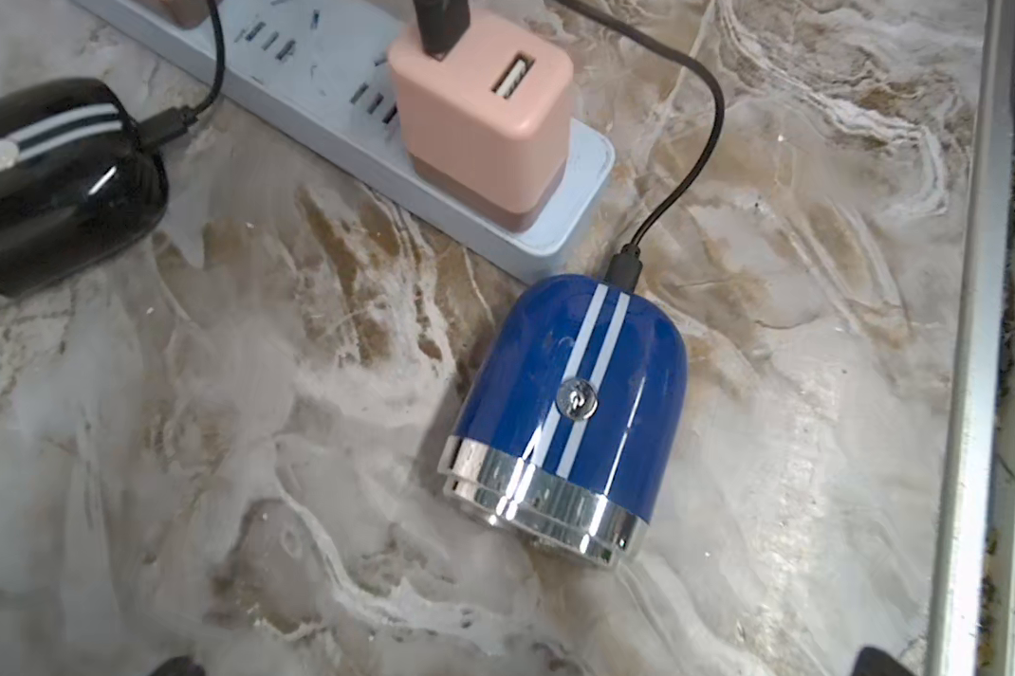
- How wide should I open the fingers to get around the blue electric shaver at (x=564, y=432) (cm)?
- 5.2 cm.
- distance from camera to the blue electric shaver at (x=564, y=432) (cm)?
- 15.8 cm.
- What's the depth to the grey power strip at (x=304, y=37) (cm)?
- 20.4 cm.
